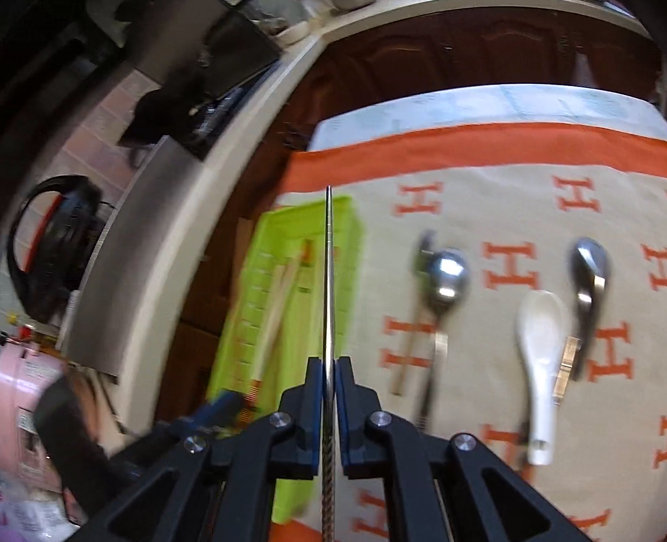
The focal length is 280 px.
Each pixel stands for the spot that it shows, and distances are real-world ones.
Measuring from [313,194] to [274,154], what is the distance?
18.8 cm

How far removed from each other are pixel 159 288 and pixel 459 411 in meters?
0.341

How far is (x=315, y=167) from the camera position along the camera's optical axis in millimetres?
384

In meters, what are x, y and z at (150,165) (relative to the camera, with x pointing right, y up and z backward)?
(-0.264, 0.161, -0.316)

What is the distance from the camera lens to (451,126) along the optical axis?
29.8 cm

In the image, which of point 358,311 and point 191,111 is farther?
point 191,111

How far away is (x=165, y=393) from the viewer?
0.299 m

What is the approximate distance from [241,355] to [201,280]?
5.87 inches

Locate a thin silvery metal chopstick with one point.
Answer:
(329, 271)

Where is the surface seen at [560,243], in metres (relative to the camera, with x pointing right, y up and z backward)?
(0.198, 0.029, -0.179)

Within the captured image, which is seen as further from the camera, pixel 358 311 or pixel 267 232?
pixel 267 232

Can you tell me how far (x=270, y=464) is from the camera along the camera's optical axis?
0.061m

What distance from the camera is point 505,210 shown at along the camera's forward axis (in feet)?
0.720

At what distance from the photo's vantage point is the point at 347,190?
0.334 m

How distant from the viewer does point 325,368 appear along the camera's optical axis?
0.110 m

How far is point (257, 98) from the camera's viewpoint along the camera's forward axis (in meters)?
0.456

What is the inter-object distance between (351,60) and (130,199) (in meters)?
0.729

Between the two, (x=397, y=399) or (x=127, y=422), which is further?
(x=127, y=422)
